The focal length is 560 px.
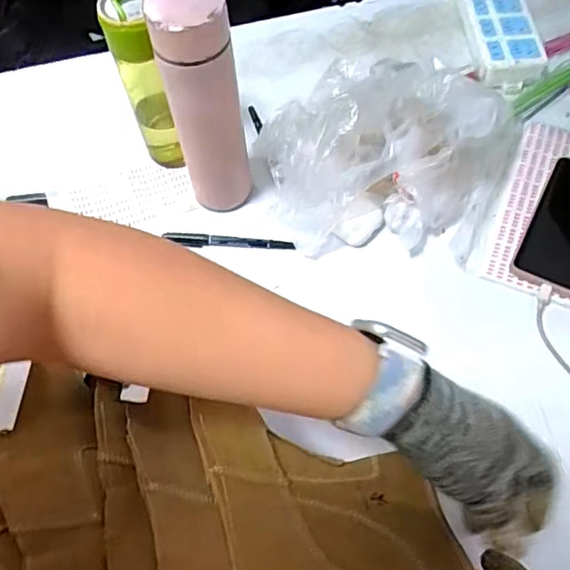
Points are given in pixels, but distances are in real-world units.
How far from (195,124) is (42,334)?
0.985 ft

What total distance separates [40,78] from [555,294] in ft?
2.310

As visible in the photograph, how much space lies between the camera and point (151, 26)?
0.419 metres

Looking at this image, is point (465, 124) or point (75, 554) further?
point (465, 124)

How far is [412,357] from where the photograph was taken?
31.0 cm

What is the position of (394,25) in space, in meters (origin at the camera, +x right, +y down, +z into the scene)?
(0.153, -0.361, 0.778)

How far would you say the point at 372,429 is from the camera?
31.3cm

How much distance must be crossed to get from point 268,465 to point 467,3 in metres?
0.671

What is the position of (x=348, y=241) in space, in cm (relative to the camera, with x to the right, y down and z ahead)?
(6.6, -4.6, 58.3)

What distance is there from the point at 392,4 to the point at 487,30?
0.515 feet

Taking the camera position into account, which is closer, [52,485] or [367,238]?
[52,485]

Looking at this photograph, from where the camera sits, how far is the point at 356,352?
0.303m

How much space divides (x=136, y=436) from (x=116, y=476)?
2.9cm

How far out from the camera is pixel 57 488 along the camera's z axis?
0.346m

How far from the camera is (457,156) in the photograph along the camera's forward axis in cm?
55.5

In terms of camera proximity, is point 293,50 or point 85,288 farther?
point 293,50

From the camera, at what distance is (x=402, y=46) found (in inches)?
30.20

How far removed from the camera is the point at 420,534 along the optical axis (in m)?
0.356

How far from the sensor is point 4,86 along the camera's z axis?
768 mm

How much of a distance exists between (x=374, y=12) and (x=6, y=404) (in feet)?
2.261

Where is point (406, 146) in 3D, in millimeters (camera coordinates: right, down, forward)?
(115, -132, 529)

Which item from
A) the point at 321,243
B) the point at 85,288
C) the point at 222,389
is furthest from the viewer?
the point at 321,243

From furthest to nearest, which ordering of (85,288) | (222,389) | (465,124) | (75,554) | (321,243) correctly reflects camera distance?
1. (321,243)
2. (465,124)
3. (75,554)
4. (222,389)
5. (85,288)
